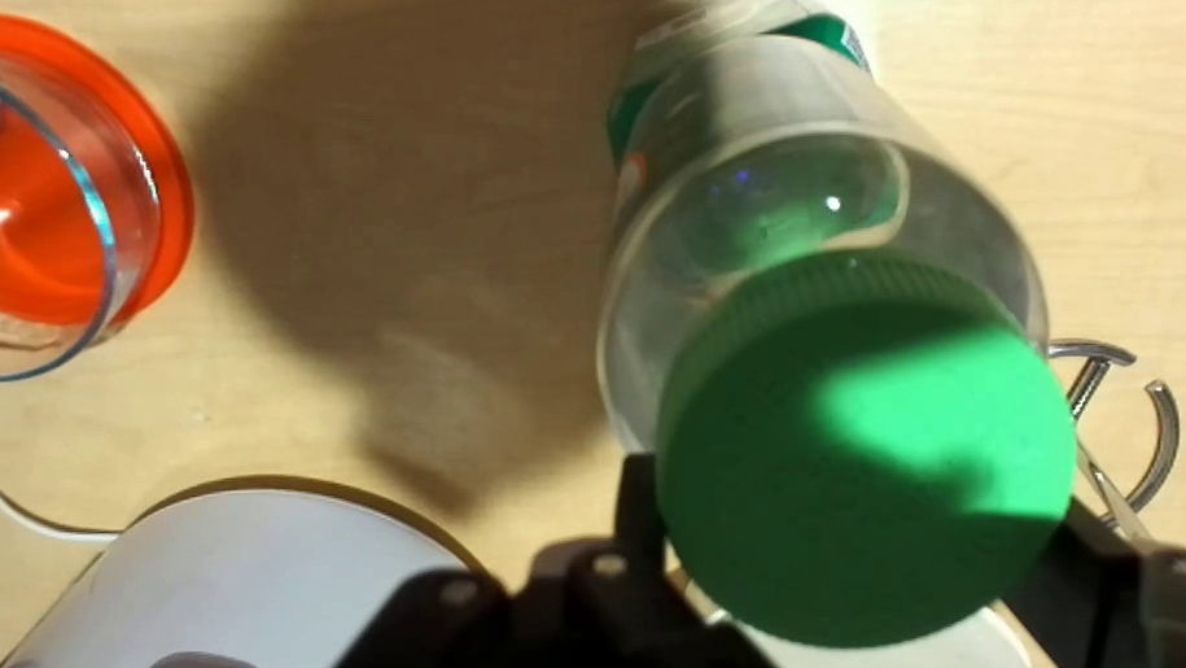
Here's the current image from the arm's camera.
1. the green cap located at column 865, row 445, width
Approximately 5.6 centimeters.
